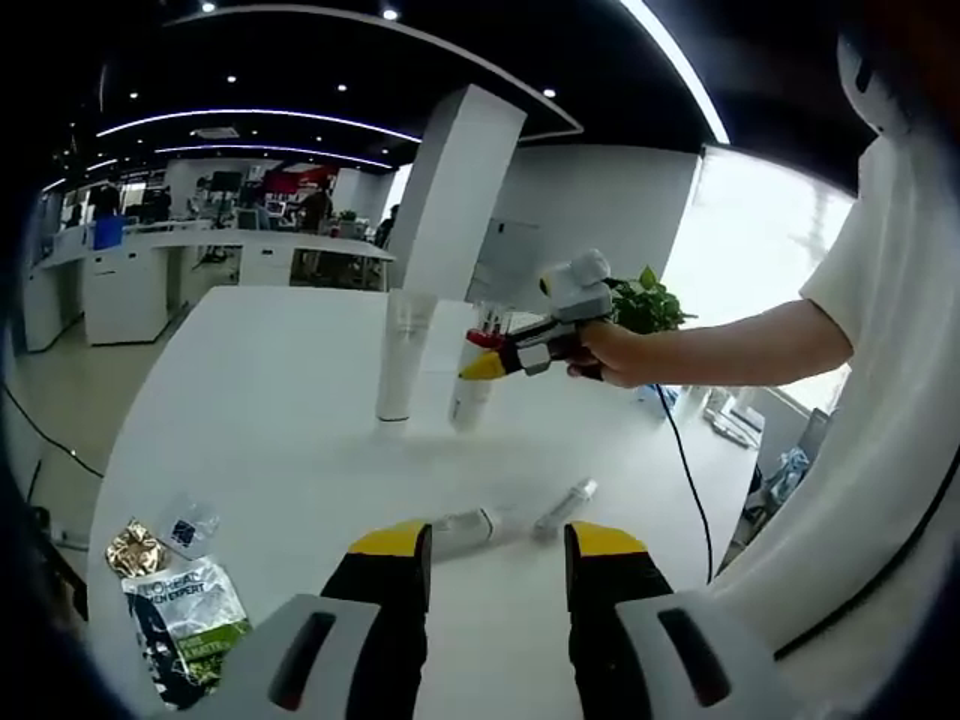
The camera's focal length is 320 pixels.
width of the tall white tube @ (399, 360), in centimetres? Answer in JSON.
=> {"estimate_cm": 4.5}
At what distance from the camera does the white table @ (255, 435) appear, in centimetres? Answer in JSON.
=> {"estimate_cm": 28.9}
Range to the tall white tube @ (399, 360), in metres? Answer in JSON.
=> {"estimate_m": 0.339}
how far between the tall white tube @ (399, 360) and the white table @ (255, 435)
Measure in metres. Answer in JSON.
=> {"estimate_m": 0.200}
